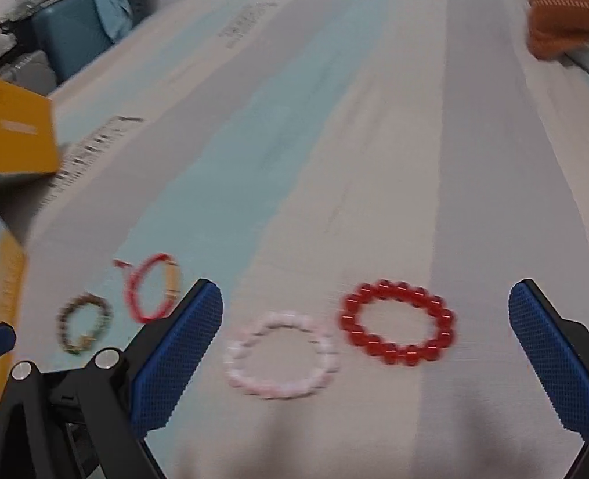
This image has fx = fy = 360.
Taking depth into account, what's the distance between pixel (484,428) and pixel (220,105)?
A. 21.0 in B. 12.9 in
A
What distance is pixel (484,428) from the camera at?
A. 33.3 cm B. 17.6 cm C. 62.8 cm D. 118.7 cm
B
